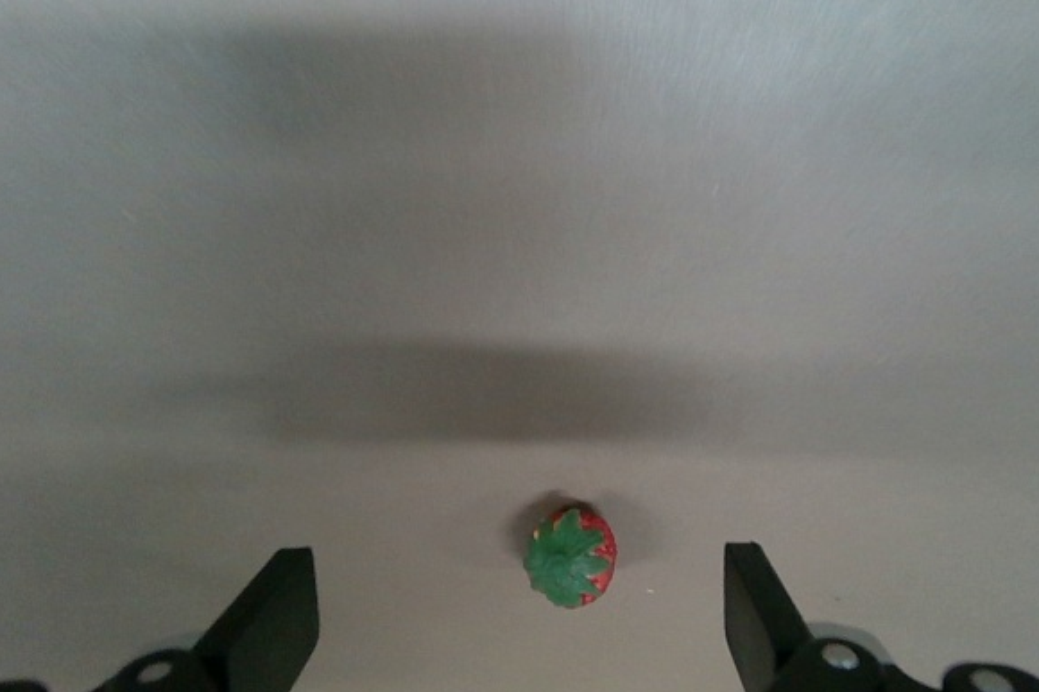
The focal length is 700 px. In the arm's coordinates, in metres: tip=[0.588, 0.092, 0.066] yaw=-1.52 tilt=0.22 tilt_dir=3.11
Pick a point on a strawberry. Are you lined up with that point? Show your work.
Strawberry: at (572, 551)
Spot straight below the gripper: (535, 420)
Gap right in the picture ~ 0.011 m
Gap up in the picture ~ -0.039 m
Picture right, in the arm's axes = (cos(yaw), sin(yaw)) = (cos(-1.52), sin(-1.52)) = (0.051, -0.999)
Picture up, in the arm's axes = (-sin(yaw), cos(yaw)) = (0.999, 0.051)
Move = gap right * picture right + gap up * picture up = 0.011 * (0.051, -0.999) + (-0.039) * (0.999, 0.051) = (-0.038, -0.013) m
Target = tip + move = (0.588, 0.092) + (-0.038, -0.013) = (0.550, 0.079) m
Length of the move = sqrt((-0.038)**2 + (-0.013)**2) = 0.040 m
Lined up (within 0.02 m)? 0.040 >= 0.02, so no
